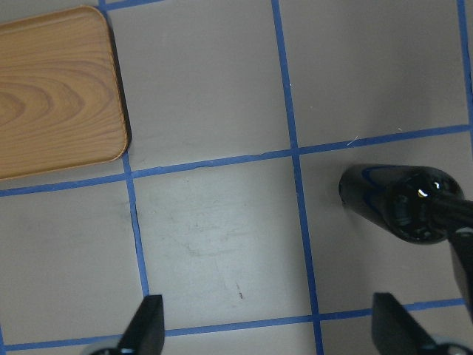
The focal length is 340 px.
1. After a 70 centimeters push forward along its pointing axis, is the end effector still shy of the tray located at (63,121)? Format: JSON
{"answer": false}
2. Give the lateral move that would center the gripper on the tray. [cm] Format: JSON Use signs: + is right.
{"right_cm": -26.6}
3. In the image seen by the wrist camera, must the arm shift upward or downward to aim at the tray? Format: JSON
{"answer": "up"}
